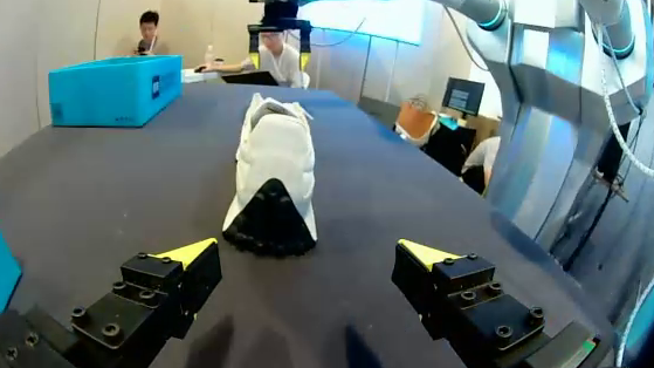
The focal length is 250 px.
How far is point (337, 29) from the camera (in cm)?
196.1
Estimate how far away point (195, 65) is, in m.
2.297
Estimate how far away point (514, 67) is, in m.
0.458
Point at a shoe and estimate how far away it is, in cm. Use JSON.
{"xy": [270, 220], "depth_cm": 19.7}
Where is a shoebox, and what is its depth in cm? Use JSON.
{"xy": [112, 92], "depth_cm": 39.6}
